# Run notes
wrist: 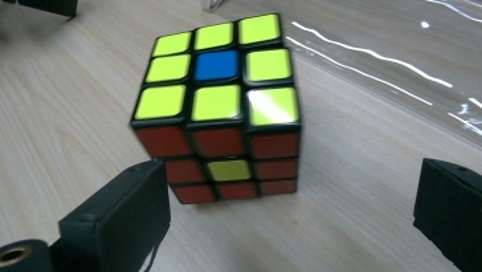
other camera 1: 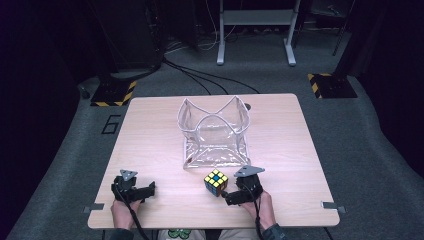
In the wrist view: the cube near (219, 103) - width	56 millimetres
